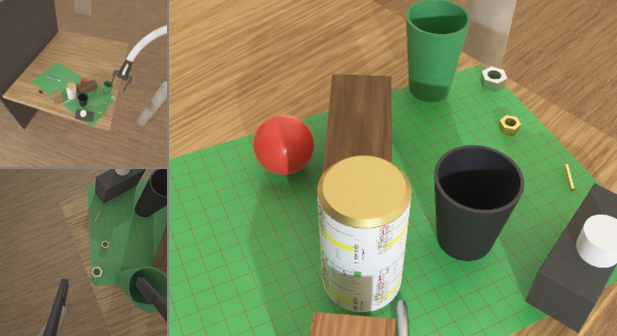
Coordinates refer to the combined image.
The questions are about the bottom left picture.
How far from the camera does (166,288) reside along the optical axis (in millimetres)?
139

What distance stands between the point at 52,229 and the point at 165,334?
3.269ft

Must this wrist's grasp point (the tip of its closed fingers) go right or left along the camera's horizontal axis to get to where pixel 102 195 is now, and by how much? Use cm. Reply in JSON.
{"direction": "right", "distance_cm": 2.8}

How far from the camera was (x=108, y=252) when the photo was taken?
0.793 ft

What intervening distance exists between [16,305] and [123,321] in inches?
39.55

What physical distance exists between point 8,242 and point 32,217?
0.364 metres

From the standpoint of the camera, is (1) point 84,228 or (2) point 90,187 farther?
(2) point 90,187

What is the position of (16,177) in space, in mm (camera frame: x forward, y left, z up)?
(1094, 814, 904)

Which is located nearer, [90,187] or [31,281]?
[90,187]

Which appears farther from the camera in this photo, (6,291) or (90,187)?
(6,291)

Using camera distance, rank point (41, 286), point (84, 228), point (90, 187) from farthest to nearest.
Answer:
point (41, 286) → point (90, 187) → point (84, 228)

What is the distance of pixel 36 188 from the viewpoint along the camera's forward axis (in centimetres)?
104.9

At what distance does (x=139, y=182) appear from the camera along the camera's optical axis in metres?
0.271

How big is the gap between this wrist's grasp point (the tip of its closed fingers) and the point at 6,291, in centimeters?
112.3

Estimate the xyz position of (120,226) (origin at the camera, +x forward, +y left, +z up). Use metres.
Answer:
(0.251, -0.104, 0.071)

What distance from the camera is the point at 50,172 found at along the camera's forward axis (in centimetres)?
107.3

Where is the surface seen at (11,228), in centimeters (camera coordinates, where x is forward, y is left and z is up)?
(98.0, 77.7, 25.4)

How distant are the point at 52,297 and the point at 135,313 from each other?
79.0 cm

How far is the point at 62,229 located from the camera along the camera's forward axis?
0.939 metres

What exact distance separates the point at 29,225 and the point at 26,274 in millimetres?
509

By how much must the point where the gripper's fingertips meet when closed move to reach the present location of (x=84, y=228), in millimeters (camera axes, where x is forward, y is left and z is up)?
(144, 22, 106)

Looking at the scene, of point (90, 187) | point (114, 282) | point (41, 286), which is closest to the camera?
point (114, 282)

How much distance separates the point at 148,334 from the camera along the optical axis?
0.205 metres

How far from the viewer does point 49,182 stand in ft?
3.448

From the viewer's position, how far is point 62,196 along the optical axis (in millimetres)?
1007

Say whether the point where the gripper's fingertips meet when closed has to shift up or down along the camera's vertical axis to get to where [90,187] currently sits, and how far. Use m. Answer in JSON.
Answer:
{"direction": "up", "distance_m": 0.239}

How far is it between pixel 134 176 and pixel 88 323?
974mm
